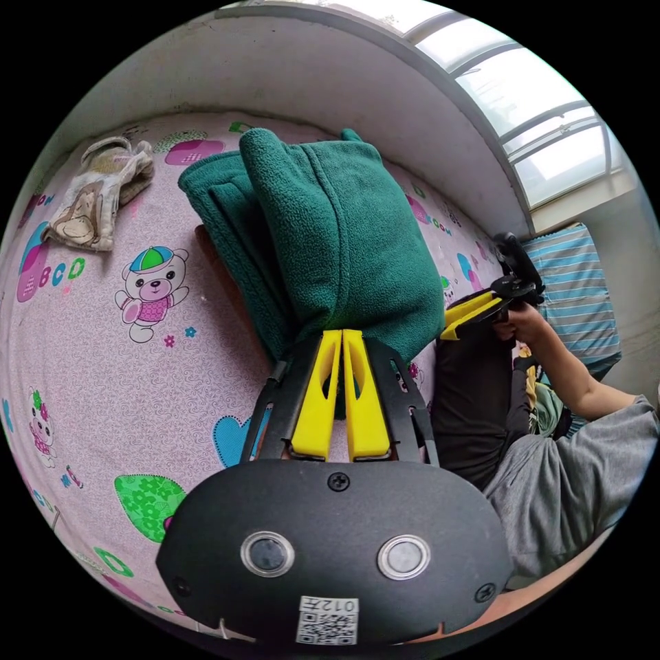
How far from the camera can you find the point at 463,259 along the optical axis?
691mm

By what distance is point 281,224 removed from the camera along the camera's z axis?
0.385ft

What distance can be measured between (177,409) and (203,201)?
22.5 cm

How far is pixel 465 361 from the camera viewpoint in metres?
0.326

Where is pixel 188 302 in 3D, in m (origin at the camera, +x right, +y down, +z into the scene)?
(-0.184, -0.044, 0.203)

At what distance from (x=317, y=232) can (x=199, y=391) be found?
0.210 metres

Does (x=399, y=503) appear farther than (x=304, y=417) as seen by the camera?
No

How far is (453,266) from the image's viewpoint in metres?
0.608

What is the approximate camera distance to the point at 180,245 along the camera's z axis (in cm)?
20.7

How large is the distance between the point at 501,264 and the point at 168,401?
7.161 ft

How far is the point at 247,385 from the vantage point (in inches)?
8.75

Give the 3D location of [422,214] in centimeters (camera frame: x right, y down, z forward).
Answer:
(33.4, -45.8, 59.8)

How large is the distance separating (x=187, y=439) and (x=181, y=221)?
0.308 meters

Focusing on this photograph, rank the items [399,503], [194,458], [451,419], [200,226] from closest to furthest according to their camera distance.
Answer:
[399,503] → [194,458] → [200,226] → [451,419]

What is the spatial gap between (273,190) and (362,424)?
14.8cm

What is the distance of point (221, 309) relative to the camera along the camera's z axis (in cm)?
22.2

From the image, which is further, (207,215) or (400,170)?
(400,170)

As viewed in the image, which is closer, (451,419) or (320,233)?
(320,233)

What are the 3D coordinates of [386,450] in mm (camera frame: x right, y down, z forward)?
(19, 42, 62)

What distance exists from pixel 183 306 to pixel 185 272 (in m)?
0.049

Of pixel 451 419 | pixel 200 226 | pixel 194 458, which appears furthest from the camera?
pixel 451 419

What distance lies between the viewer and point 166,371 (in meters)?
0.178

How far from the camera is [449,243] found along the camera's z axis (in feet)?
2.165
